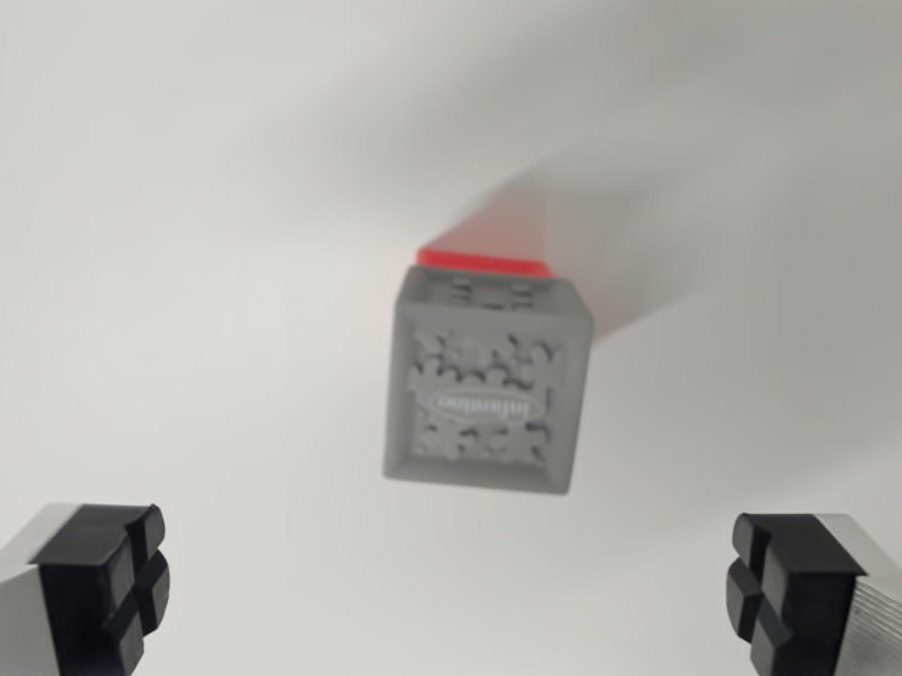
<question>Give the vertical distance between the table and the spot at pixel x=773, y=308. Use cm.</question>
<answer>Its height is 0.0 cm.</answer>
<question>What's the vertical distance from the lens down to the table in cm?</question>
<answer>The camera is at 28.9 cm.</answer>
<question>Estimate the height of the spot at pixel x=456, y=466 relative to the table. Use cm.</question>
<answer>It's 10.4 cm up.</answer>
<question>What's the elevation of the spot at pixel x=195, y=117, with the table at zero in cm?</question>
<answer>Its height is 0.0 cm.</answer>
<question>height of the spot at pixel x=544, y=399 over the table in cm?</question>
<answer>Its height is 10.6 cm.</answer>
